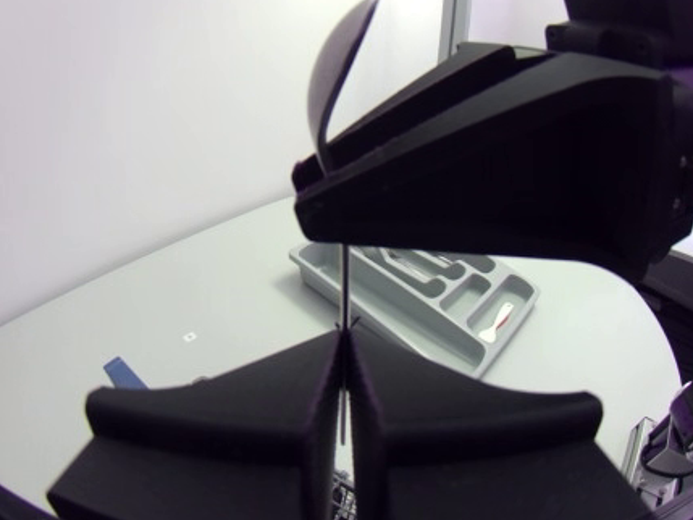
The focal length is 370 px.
From the camera's viewpoint, the closer of the surface at (572,171) and the surface at (417,39) is the surface at (572,171).
Relative to the camera, the surface at (475,222) sits at a depth of 0.079 m.
Between the surface at (550,136) and the surface at (70,205), the more distant from the lens is the surface at (70,205).
Between the surface at (212,509) and the surface at (49,188), the lens is nearest to the surface at (212,509).
Measured point to point, the surface at (417,39) and the surface at (572,171) are 1.202 m apart.
As the crow flies, the surface at (70,205) to the surface at (550,136) is 0.711 m.
